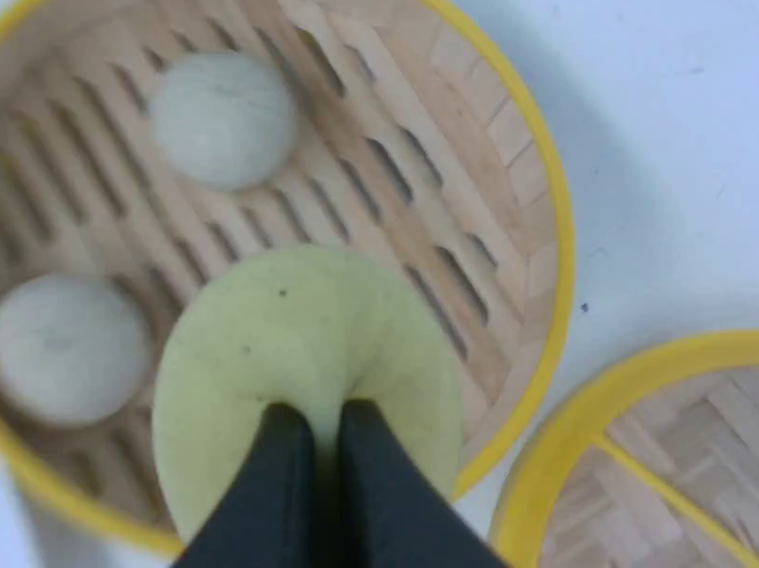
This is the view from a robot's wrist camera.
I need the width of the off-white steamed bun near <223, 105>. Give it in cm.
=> 5 centimetres.
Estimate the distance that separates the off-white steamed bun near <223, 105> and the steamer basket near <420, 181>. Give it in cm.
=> 9 centimetres.
